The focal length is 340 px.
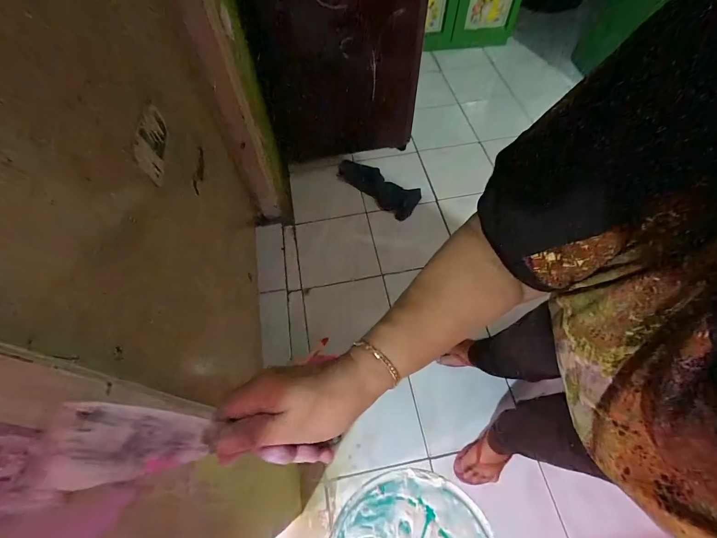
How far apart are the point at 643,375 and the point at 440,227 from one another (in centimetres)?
119.0

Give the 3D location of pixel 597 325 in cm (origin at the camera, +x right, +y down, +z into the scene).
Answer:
(18.8, 4.4, 26.4)

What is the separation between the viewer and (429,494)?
319mm

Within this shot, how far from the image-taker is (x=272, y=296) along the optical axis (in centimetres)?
114.0

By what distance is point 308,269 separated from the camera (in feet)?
4.332

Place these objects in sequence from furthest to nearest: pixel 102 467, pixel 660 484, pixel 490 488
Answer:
pixel 490 488 > pixel 660 484 > pixel 102 467

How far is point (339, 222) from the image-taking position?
4.338 feet

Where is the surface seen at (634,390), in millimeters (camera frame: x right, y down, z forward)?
(208, 92, 254)

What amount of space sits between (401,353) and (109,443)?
0.692 ft

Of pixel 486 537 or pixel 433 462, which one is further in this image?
pixel 433 462

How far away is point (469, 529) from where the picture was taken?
0.307 meters

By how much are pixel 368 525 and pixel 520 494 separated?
779 mm

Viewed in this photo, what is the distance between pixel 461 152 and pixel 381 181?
44.3 cm

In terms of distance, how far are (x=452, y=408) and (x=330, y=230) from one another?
760 millimetres

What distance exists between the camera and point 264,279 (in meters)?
1.141

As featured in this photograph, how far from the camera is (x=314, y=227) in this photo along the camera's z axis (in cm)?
130.3

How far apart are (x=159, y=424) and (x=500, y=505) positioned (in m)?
0.956

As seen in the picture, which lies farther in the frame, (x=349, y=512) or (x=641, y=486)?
(x=349, y=512)

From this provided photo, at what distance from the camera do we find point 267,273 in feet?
3.760

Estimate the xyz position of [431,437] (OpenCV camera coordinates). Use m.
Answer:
(0.207, 0.479, 0.957)

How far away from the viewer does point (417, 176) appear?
5.026 ft

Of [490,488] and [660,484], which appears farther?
[490,488]

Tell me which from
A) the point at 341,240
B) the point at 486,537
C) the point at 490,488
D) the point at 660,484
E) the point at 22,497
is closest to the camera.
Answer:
the point at 22,497
